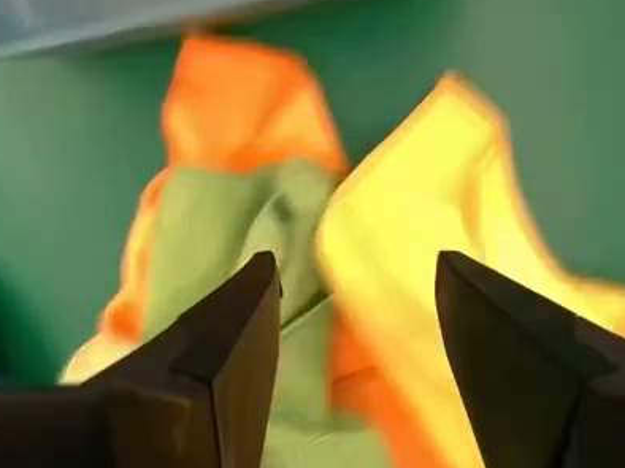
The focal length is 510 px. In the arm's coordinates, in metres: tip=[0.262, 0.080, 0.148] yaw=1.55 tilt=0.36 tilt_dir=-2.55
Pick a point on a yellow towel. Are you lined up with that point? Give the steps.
Yellow towel: pixel (437, 230)
Where the gripper would land: (386, 226)
Offset right in the image ~ 0.021 m
Offset up in the image ~ -0.002 m
Image right, in the arm's axes = (cos(yaw), sin(yaw)) = (cos(1.55), sin(1.55)) = (0.021, 1.000)
Image up, in the arm's axes = (-sin(yaw), cos(yaw)) = (-1.000, 0.021)
Move = offset right * image right + offset up * image up = 0.021 * (0.021, 1.000) + (-0.002) * (-1.000, 0.021) = (0.002, 0.021) m
Target = tip + move = (0.262, 0.080) + (0.002, 0.021) = (0.264, 0.101) m
Length of the move = sqrt(0.002**2 + 0.021**2) = 0.021 m
Lined up (within 0.02 m)? 0.021 >= 0.02, so no
